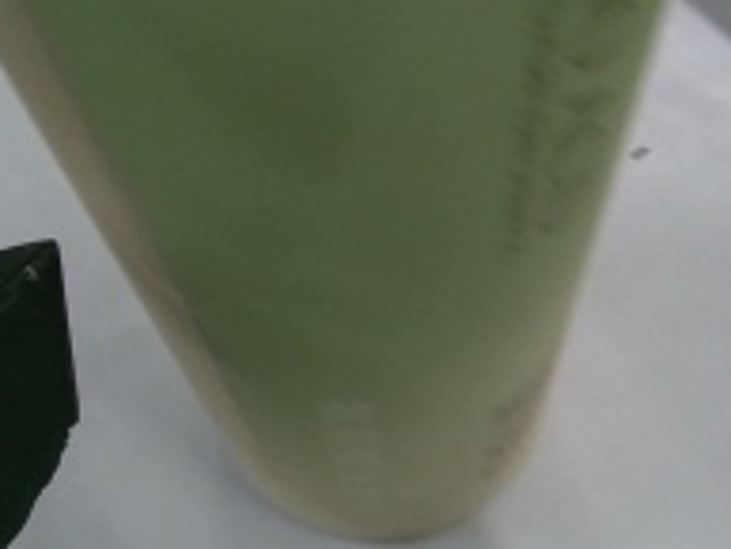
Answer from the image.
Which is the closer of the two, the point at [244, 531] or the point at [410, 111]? point at [410, 111]
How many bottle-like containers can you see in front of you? There is one.
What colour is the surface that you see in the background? Pale grey or white
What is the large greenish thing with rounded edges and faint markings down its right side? It looks like a translucent plastic bottle or container
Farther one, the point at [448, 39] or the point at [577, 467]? point at [577, 467]
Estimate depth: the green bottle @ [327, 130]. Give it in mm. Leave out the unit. 71
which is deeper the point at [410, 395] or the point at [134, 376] point at [134, 376]
